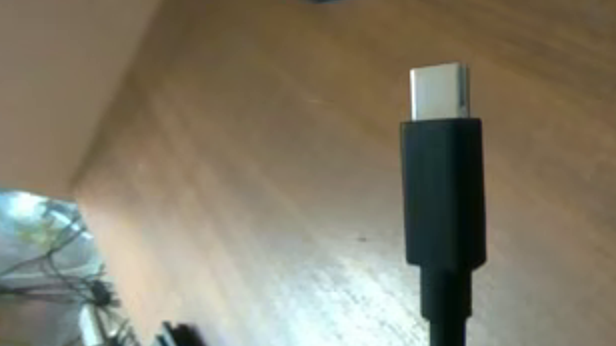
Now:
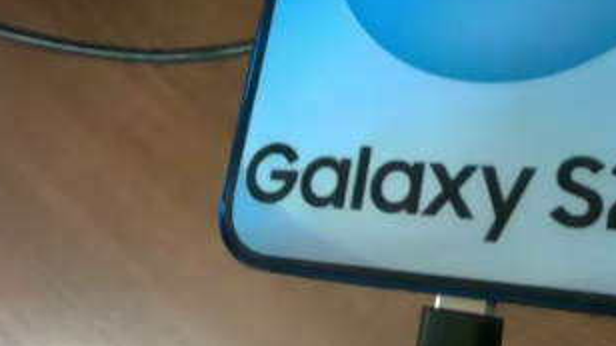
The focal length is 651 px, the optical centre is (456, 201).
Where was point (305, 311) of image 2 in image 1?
[533, 179]
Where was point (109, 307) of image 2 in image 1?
[365, 191]
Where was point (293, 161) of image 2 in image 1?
moved
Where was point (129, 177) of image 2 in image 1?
[368, 75]
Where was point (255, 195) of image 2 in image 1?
moved
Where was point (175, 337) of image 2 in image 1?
hidden
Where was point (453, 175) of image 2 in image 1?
moved
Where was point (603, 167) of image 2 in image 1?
moved
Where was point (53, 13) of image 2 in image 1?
out of view
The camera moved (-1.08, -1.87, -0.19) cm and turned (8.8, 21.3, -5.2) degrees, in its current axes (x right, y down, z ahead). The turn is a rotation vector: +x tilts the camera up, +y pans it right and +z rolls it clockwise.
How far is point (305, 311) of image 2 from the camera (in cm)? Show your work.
Match in image 1: (533, 179)
Lens distortion: small
Corrected for the turn = (533, 179) rotated by (-8.8, -21.3, 5.2) degrees = (284, 277)
Disparity in y = 277 - 311 = -34 px
Pixels from centre = 277 - 201 = 76 px
Depth = (focal length × move down - pixels from centre × move ahead) / disparity = (651 × (-1.87) - 76 × (-0.19)) / (-34) = (-1217.37 - (-14.44)) / (-34) = -1202.93 / (-34) = 35.4 cm
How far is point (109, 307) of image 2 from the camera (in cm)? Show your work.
Match in image 1: (365, 191)
Lens distortion: small
Corrected for the turn = (365, 191) rotated by (-8.8, -21.3, 5.2) degrees = (86, 276)
Disparity in y = 276 - 307 = -31 px
Pixels from centre = 276 - 201 = 75 px
Depth = (focal length × move down - pixels from centre × move ahead) / disparity = (651 × (-1.87) - 75 × (-0.19)) / (-31) = (-1217.37 - (-14.25)) / (-31) = -1203.12 / (-31) = 38.8 cm
